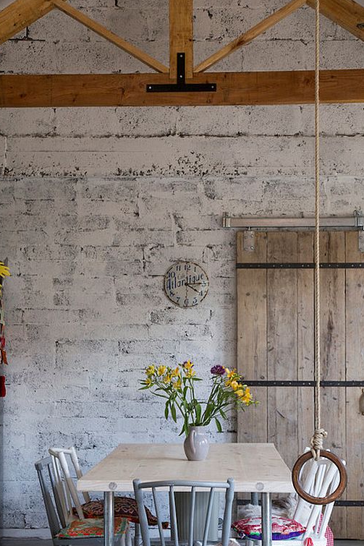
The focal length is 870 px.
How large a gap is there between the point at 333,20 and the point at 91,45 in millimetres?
1853

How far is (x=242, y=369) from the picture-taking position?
21.1 ft

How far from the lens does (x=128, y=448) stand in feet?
17.6

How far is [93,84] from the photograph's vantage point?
5.83 meters

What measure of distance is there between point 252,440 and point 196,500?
1.96 m

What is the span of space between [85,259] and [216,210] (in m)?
1.06

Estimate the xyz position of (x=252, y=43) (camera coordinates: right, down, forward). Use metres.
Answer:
(0.54, -1.76, 6.76)

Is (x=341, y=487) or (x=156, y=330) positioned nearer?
(x=341, y=487)

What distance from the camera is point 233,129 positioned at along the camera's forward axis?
664 cm

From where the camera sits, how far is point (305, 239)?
21.5ft

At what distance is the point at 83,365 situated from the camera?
653 centimetres

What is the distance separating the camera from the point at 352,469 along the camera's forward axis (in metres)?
6.34

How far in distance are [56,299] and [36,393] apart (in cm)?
72

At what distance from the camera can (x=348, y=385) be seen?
6436 millimetres

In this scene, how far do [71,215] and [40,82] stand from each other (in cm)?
114

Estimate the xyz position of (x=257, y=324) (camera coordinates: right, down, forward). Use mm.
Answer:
(563, 384, 6483)

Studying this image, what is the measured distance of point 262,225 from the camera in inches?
257

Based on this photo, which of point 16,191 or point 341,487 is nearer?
point 341,487

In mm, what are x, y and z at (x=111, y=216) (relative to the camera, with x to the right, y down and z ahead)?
(-531, -425, 6600)

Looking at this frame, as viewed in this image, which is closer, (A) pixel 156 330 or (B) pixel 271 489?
(B) pixel 271 489

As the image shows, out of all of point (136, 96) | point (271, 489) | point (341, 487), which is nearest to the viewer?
point (341, 487)

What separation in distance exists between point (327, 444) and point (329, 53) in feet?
9.71

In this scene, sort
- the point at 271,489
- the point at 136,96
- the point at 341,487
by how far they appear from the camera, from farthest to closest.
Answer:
the point at 136,96 > the point at 271,489 > the point at 341,487
